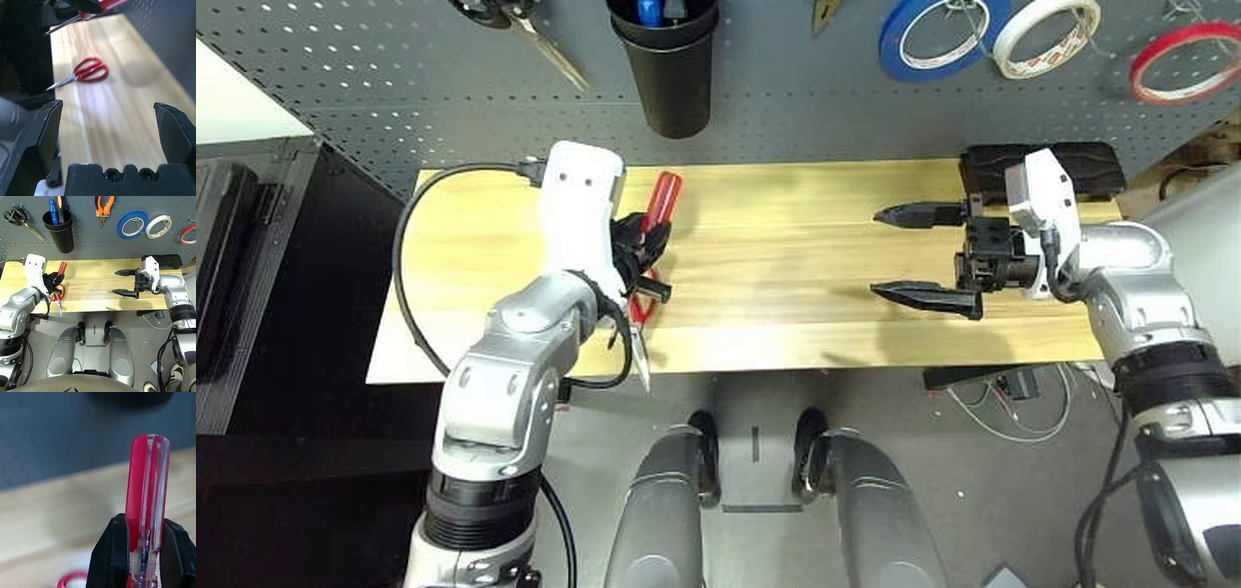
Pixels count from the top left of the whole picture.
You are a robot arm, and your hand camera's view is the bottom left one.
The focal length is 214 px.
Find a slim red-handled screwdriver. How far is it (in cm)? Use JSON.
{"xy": [148, 480], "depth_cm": 10.8}
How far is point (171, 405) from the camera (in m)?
0.295
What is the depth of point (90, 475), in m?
0.350
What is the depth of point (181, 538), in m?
0.097
